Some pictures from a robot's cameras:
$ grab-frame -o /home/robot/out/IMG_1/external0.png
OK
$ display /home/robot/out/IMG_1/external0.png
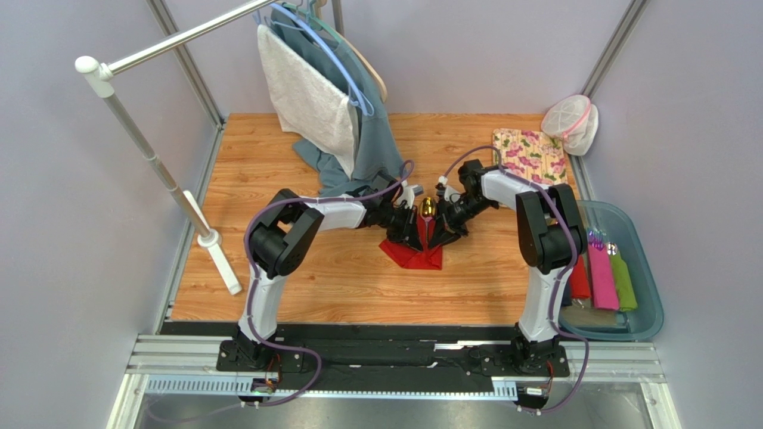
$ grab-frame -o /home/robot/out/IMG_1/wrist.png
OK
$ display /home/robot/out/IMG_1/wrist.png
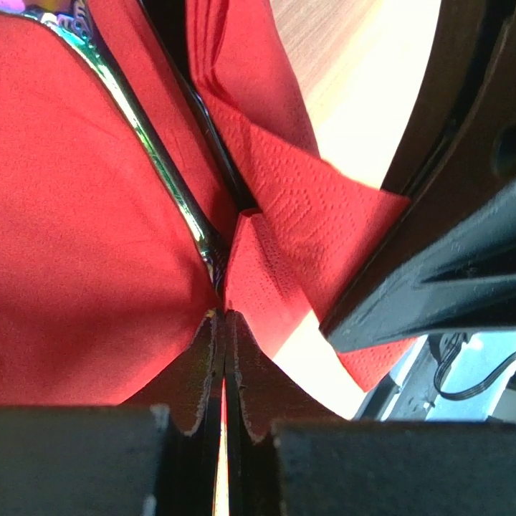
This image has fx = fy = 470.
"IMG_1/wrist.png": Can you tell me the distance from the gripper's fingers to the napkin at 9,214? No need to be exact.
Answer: Around 7 cm, I'd say.
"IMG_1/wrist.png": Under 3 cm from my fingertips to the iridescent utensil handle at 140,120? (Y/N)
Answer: N
